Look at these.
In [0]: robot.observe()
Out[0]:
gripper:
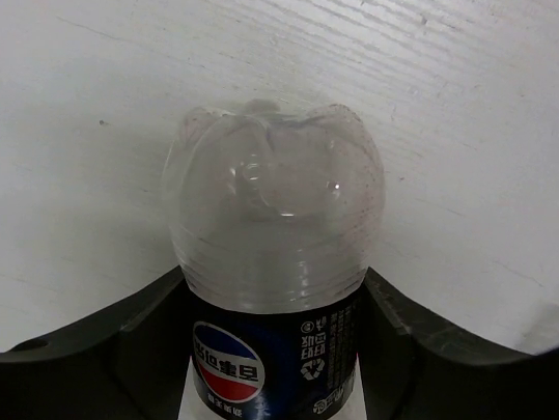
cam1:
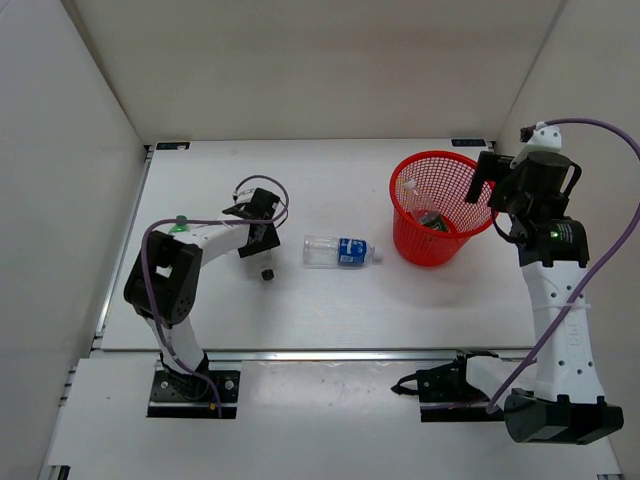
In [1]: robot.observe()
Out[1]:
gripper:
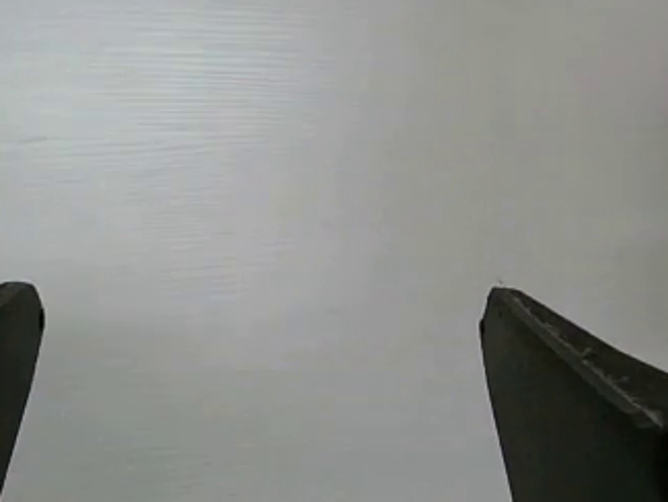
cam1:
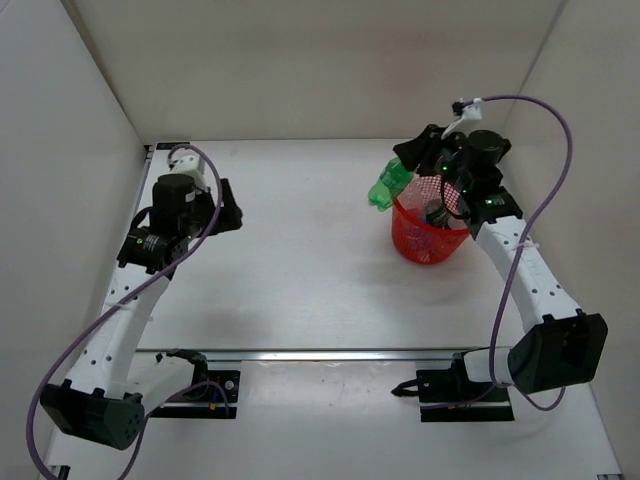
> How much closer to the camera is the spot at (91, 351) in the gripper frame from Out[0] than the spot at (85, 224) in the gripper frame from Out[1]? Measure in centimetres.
31 centimetres
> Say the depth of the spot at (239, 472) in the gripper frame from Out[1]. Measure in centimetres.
Roughly 40 centimetres
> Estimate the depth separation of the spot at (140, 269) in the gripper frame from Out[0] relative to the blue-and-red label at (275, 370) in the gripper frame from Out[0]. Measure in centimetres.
Roughly 6 centimetres
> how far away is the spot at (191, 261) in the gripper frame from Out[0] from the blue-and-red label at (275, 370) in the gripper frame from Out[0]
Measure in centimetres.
Roughly 4 centimetres
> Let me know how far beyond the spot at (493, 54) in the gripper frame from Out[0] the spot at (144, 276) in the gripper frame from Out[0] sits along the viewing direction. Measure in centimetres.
Roughly 3 centimetres
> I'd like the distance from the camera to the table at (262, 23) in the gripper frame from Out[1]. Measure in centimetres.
Roughly 41 centimetres
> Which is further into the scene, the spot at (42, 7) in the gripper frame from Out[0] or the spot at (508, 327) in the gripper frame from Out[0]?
The spot at (508, 327) in the gripper frame from Out[0]
